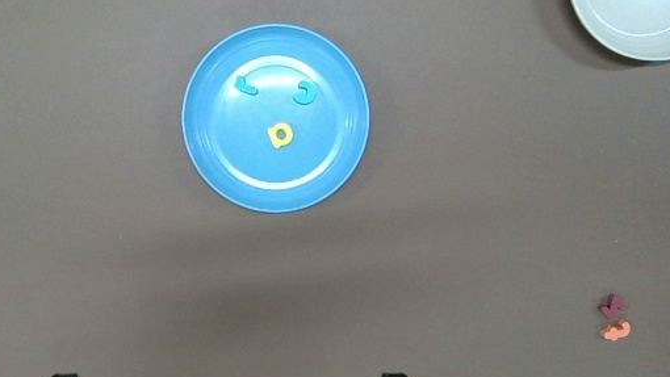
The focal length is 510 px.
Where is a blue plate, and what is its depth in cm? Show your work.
Location: (276, 100)
Edge pixels: (275, 25), (275, 212)
Size in the image = 212 − 25 = 187 px
Physical size ≈ 19.8 cm
Distance = focal length × physical size ÷ size in the image = 510 × 19.8 ÷ 187 = 54.0 cm
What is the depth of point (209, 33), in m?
0.55
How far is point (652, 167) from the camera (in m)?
0.57
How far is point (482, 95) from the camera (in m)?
0.56
